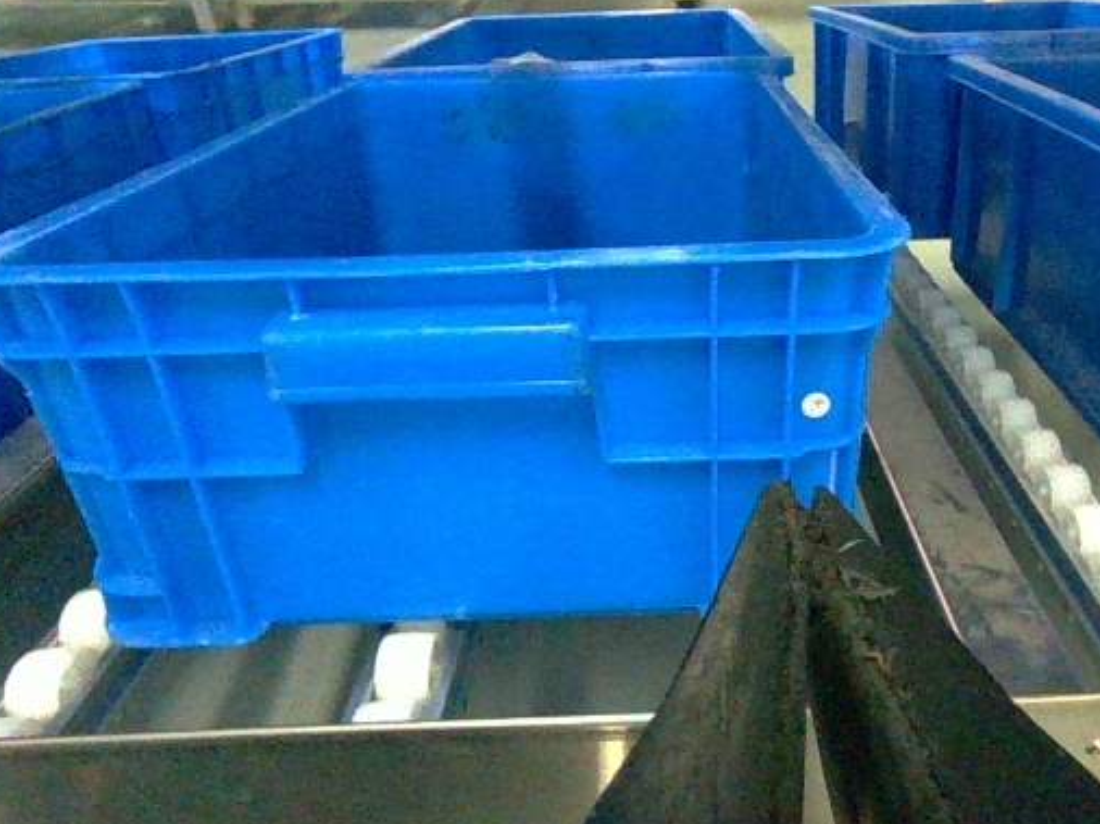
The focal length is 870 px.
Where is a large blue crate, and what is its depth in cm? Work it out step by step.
Location: (444, 342)
Edge pixels: (23, 378), (886, 315)
Span in pixels = sqrt((886 - 23)^2 + (378 - 315)^2) = 865 px
Physical span: about 29.4 cm
Distance from the camera = focal length * physical span / span in pixels = 870 * 29.4 / 865 = 29.6 cm
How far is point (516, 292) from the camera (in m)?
0.278
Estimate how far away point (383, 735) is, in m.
0.287
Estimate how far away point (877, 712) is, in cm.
6.8
